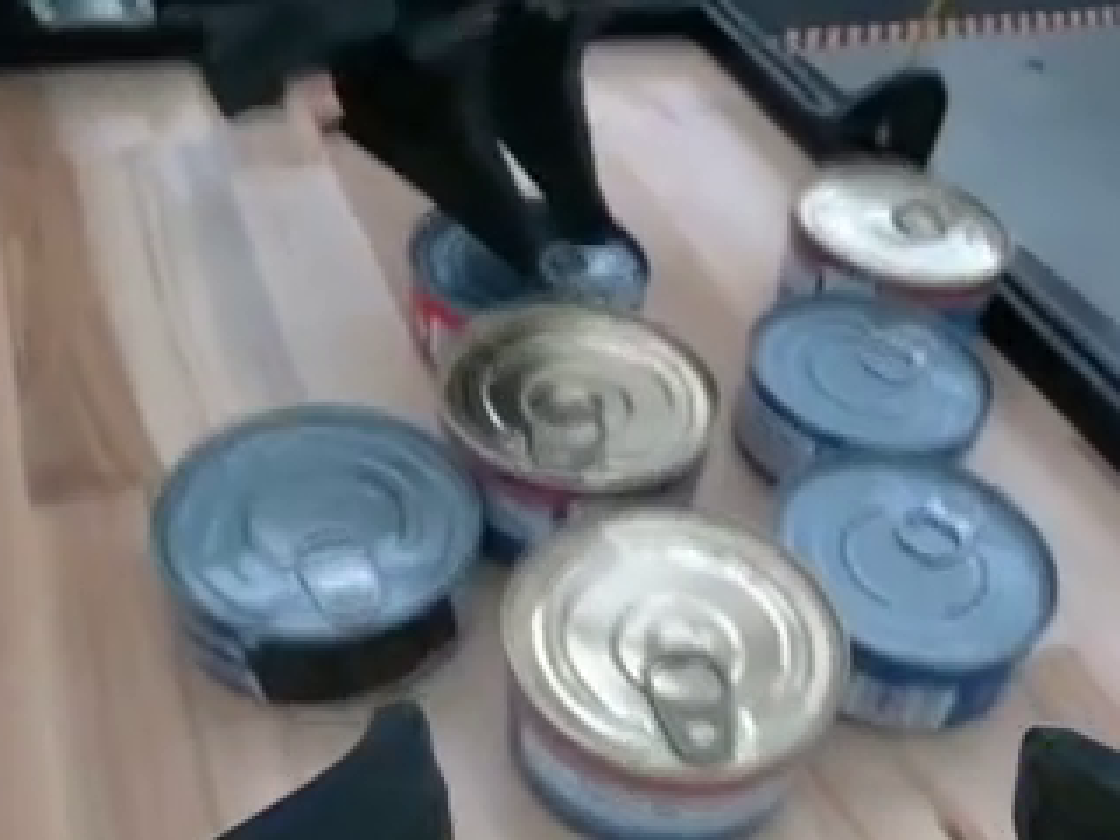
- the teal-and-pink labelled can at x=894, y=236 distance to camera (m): 0.433
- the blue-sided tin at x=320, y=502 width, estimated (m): 0.081
